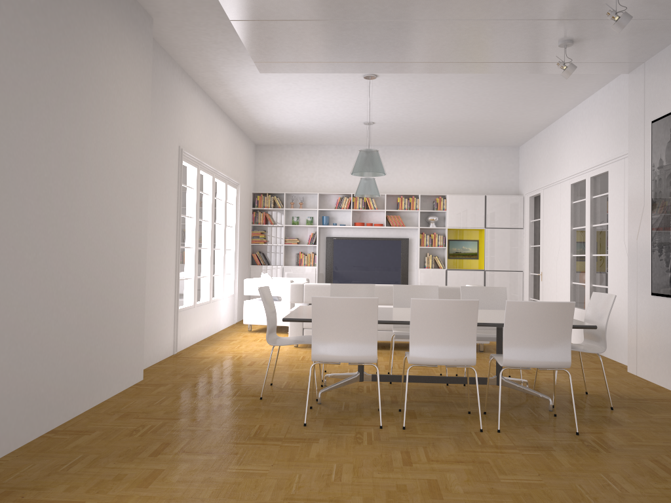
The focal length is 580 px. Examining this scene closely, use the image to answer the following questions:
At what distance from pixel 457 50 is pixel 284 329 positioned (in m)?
5.48

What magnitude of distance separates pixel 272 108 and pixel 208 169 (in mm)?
1464

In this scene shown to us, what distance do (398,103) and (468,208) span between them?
3536mm

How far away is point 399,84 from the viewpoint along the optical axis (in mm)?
7648

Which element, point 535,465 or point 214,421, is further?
point 214,421

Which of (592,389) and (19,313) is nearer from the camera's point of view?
(19,313)

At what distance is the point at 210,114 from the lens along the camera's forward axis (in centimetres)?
845

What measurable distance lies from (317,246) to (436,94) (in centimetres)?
440

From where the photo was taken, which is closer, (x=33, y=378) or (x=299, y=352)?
(x=33, y=378)

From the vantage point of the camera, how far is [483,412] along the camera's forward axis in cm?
459

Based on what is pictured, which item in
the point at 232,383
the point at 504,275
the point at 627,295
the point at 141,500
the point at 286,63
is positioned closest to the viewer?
the point at 141,500

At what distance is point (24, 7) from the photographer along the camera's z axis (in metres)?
3.55

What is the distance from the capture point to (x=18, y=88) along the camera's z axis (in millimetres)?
3492

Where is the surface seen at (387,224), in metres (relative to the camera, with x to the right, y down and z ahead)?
(1.05, -0.29, 11.73)

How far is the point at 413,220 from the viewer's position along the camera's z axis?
11.7 metres

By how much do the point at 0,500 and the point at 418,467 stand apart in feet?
7.11

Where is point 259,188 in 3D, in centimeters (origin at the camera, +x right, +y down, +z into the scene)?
(-156, -104, 1198)

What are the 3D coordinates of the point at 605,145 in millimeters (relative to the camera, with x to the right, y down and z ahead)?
(3492, -1218, 7505)

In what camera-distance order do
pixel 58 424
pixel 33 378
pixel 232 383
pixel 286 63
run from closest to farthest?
1. pixel 33 378
2. pixel 58 424
3. pixel 232 383
4. pixel 286 63

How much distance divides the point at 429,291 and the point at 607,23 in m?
2.99

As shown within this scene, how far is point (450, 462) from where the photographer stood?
11.3ft

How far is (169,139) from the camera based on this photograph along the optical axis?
6721 mm

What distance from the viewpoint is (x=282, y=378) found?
5.71 meters
